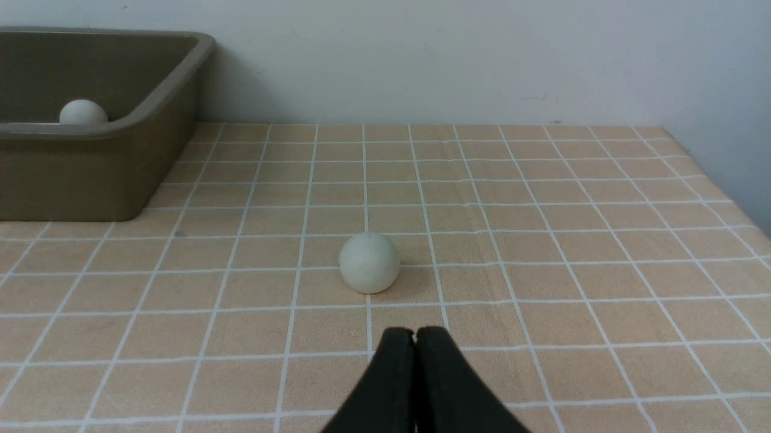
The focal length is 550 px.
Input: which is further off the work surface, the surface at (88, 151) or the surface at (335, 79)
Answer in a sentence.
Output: The surface at (88, 151) is higher.
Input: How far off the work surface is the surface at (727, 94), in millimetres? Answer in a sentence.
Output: Its height is 36 mm.
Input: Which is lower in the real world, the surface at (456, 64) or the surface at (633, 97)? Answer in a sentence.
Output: It's the surface at (633, 97).
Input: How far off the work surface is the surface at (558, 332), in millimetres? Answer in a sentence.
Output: It's 0 mm up.
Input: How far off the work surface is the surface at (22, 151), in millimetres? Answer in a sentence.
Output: It's 72 mm up.
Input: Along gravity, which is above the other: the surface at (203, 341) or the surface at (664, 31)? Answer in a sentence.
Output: The surface at (664, 31) is higher.
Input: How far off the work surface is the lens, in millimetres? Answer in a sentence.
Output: The camera is at 237 mm.
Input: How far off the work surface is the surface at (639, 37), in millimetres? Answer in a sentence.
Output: Its height is 93 mm.
